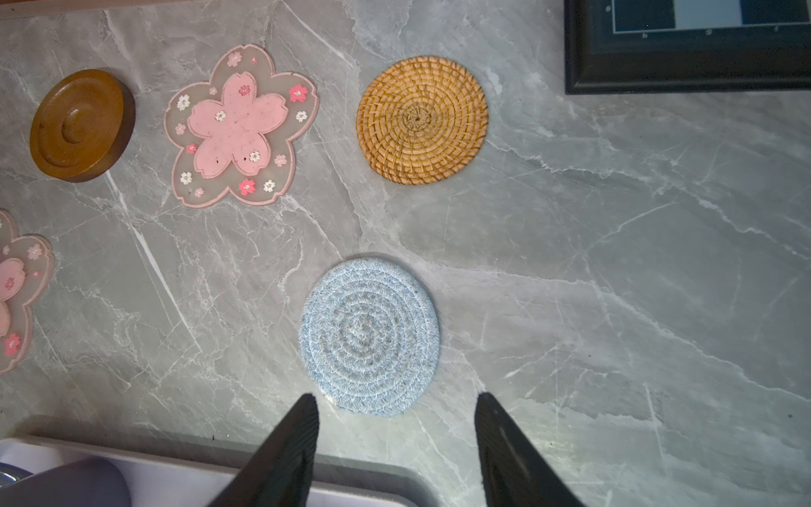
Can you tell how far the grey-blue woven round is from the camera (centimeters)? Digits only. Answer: 21.0
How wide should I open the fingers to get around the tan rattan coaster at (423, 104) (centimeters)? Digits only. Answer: 10.6
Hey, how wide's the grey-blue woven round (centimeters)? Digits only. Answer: 10.5
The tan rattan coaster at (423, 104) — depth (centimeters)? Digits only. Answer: 23.3
